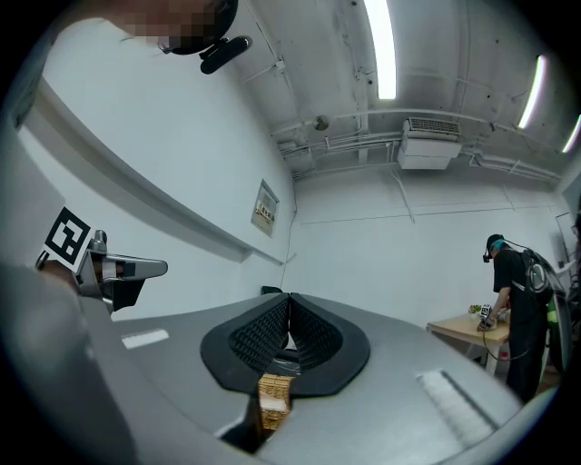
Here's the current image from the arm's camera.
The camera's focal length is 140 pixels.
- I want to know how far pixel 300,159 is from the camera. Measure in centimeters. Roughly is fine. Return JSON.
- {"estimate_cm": 205}
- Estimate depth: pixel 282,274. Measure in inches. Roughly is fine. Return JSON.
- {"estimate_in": 71}
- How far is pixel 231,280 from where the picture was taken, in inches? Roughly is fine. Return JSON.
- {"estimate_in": 44}
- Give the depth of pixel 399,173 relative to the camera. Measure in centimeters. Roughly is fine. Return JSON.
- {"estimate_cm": 182}
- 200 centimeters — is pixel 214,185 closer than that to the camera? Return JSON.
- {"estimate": true}
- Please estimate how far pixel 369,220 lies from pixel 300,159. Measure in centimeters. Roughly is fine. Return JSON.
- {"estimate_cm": 140}
